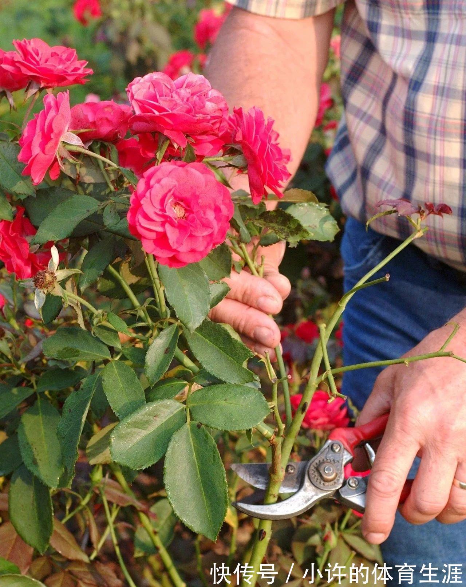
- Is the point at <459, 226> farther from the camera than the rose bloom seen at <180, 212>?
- Yes
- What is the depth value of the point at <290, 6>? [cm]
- 104.7 cm
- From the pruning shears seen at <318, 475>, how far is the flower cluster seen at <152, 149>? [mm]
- 300 mm
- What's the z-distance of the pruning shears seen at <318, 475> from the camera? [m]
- 0.800 m
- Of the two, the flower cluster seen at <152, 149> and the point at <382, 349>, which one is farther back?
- The point at <382, 349>
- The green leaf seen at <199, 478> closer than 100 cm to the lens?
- Yes
